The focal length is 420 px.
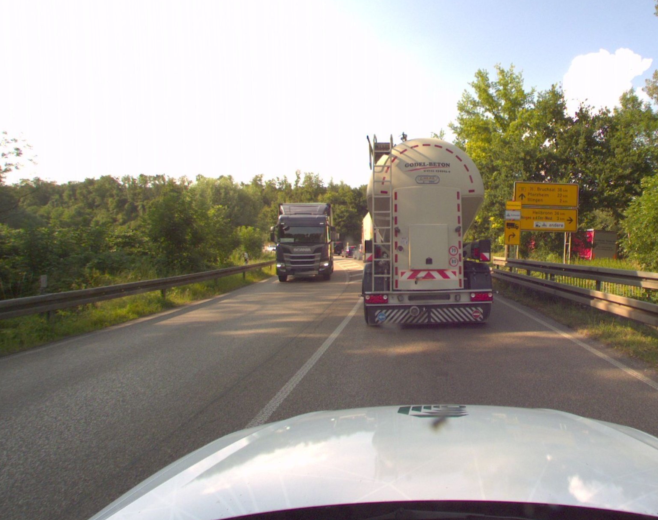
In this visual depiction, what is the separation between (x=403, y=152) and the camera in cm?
815

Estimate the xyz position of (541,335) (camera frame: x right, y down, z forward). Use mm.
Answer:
(3701, 1308, 6660)

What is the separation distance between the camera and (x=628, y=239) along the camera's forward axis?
1332 centimetres

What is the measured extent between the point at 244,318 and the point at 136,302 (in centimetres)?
398

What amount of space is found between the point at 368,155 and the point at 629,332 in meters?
5.67

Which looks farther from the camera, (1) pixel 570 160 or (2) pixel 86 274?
(1) pixel 570 160

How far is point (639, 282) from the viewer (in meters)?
7.02

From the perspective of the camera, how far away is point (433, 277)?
7.64m

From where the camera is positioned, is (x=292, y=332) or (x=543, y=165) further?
(x=543, y=165)

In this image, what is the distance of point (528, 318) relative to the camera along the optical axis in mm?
8213

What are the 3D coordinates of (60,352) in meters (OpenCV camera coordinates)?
(-4.05, 1.42, 7.84)

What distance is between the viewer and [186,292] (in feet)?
50.4

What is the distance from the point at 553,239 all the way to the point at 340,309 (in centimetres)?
1585

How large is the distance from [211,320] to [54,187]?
1604 cm

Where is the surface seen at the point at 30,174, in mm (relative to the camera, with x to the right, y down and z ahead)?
(-12694, -3800, 22075)

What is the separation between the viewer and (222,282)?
19.0 meters

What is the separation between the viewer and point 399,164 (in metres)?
8.11

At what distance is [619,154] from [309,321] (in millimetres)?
20959

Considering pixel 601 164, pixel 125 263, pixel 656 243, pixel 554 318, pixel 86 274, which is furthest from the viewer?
pixel 601 164

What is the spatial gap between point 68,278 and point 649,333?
18.1 m

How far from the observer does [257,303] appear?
1285cm

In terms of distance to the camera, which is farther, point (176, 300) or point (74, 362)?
point (176, 300)

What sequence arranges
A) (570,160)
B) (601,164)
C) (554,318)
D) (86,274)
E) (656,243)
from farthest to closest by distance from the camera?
(570,160) → (601,164) → (86,274) → (656,243) → (554,318)
